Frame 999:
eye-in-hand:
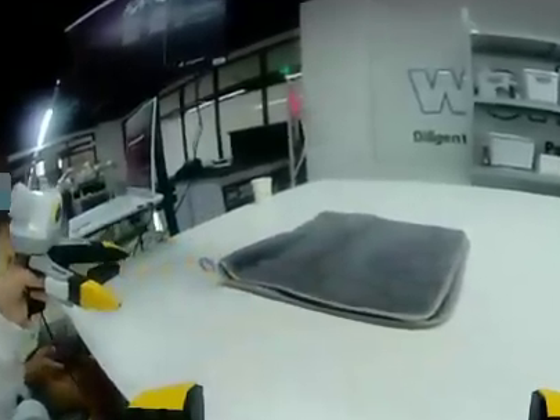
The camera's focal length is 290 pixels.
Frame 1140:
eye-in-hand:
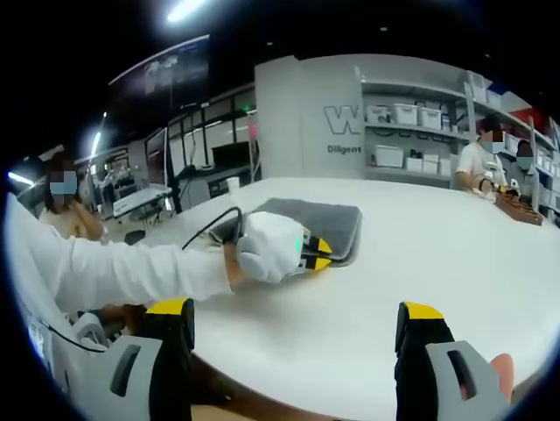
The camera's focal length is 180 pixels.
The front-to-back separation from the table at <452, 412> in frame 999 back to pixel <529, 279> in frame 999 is 15 cm.
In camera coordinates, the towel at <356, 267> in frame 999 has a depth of 44 cm.
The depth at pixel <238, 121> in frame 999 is 428 cm.
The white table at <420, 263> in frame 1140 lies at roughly 31 cm from the camera.
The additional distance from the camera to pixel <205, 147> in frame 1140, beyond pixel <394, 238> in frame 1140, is 360 cm.
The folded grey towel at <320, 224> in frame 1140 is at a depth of 51 cm.
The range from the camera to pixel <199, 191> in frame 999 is 257 cm.
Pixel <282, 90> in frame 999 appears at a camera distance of 368 cm.
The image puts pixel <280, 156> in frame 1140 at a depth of 291 cm.
